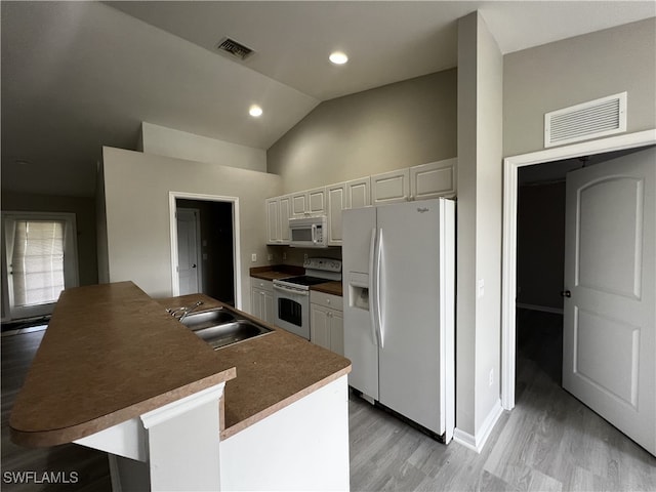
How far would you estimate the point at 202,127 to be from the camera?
4.02m

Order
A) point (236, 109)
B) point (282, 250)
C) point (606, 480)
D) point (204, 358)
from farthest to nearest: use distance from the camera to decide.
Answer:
point (282, 250) → point (236, 109) → point (606, 480) → point (204, 358)

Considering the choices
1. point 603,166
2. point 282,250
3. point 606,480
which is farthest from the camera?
point 282,250

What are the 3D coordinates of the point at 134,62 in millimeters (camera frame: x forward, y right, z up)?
(2779, -1894, 1803)

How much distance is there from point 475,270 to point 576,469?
4.47 ft

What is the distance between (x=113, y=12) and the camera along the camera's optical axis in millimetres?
2309

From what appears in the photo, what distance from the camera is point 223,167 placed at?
403 cm

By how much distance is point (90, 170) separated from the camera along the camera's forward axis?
4789mm

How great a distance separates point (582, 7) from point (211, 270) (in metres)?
6.34

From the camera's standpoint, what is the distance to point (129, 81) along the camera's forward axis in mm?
3000

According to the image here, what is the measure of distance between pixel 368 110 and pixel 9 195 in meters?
6.47

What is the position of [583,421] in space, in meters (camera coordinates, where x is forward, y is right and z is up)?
(2.20, 1.99, -1.37)

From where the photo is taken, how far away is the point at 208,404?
726 mm

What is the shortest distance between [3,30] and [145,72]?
96 cm

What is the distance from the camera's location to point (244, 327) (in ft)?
6.43

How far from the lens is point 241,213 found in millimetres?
4250

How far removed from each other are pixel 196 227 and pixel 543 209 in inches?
263

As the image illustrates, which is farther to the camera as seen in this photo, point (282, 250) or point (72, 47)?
point (282, 250)

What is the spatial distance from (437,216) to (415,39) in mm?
1465

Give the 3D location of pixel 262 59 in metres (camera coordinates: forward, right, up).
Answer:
(2.79, -0.64, 1.83)

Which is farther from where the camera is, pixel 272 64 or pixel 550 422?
pixel 272 64

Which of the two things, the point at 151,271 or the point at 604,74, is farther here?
the point at 151,271

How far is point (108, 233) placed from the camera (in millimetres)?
3076
